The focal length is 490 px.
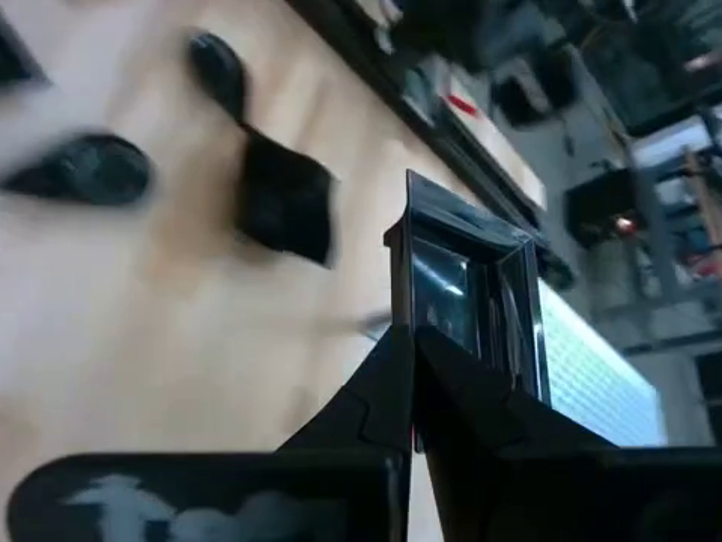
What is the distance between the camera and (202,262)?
323 millimetres

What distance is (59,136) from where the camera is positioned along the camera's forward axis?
28.0 centimetres

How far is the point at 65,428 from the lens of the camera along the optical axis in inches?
9.45

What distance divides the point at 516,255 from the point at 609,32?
4.50 meters

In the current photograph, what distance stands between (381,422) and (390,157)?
480 mm

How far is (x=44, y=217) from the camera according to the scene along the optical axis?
0.860 ft

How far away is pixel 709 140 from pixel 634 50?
0.94 m

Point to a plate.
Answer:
(462,307)

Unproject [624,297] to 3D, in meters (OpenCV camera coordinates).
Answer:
(1.760, 0.175, 3.182)

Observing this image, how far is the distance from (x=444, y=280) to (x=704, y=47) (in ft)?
14.70

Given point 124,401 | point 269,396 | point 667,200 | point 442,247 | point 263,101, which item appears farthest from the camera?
point 667,200

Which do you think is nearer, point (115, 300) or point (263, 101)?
point (115, 300)

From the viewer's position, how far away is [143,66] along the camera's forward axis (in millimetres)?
335

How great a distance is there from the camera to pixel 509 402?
7.0cm

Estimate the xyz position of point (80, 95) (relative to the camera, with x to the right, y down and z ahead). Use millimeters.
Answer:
(-170, -106, 297)

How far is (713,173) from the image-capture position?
312.2cm

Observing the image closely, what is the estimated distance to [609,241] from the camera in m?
3.35

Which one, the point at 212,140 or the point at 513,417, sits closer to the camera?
the point at 513,417
